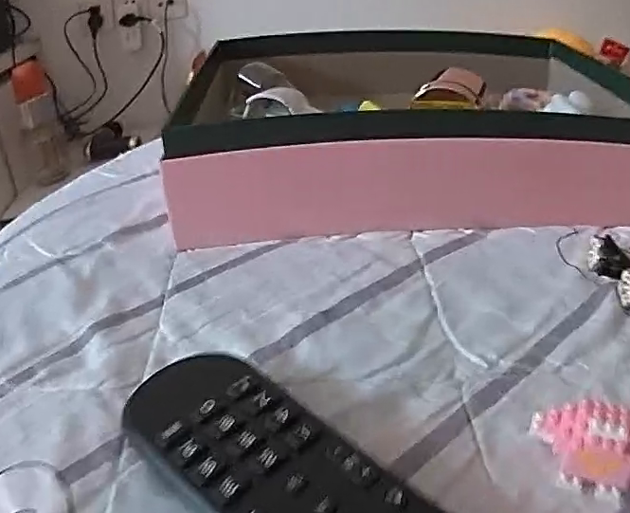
Q: what is distance of the spot at pixel (63, 195) to the camera
Answer in mm.
A: About 345 millimeters.
Q: Which one is deeper in the image, the spot at pixel (280, 93) or the spot at pixel (368, 55)?
A: The spot at pixel (368, 55).
Q: what is distance of the spot at pixel (522, 503) to the camera
Answer in mm.
A: About 140 millimeters.
Q: From the camera's viewpoint, is the spot at pixel (143, 256) closer in than the spot at pixel (196, 42)?
A: Yes.
Q: what depth is the spot at pixel (293, 190) at
Answer in mm.
A: About 265 millimeters.
